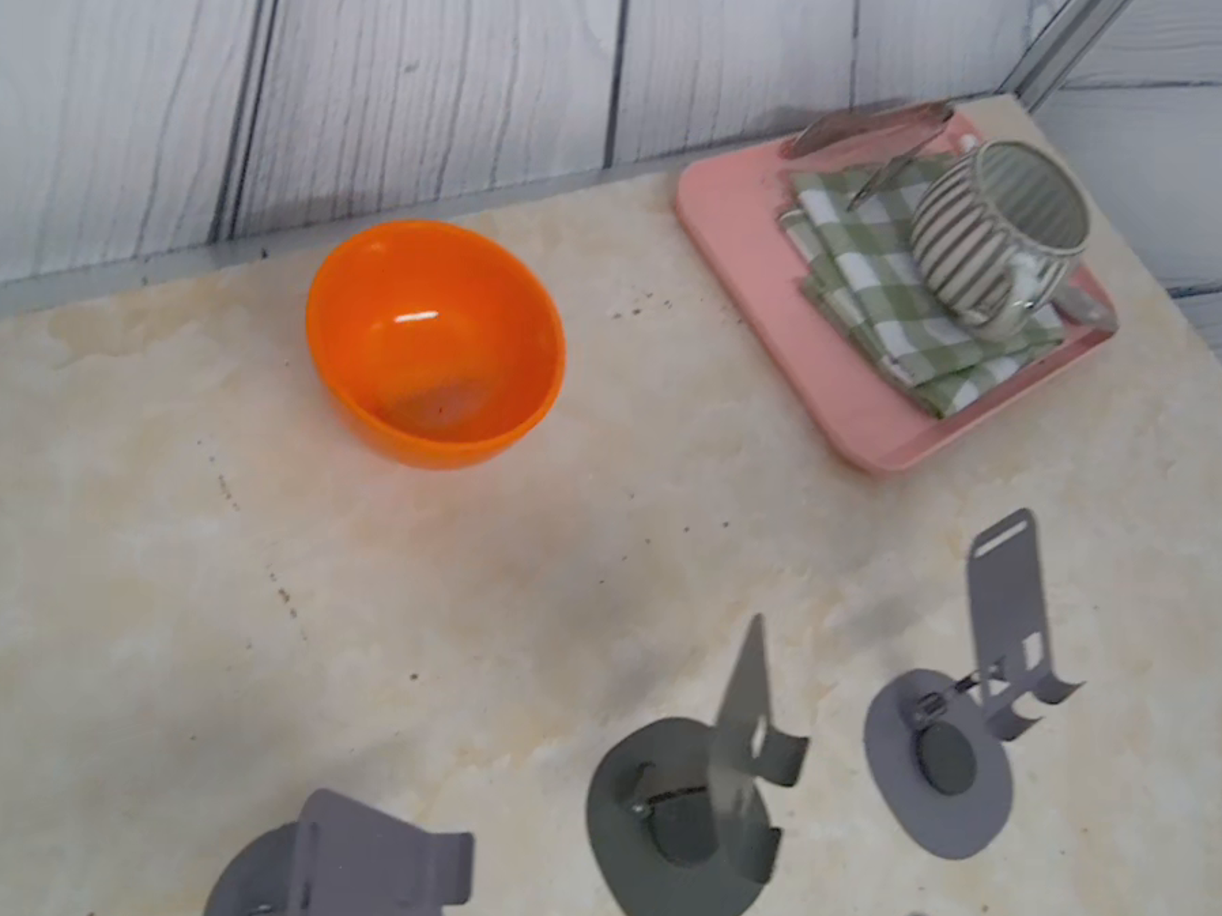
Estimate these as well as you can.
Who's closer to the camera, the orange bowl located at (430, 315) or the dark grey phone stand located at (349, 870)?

dark grey phone stand

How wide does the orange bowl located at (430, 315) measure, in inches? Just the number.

4.0

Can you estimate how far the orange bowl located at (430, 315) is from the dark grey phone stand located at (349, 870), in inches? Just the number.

9.3

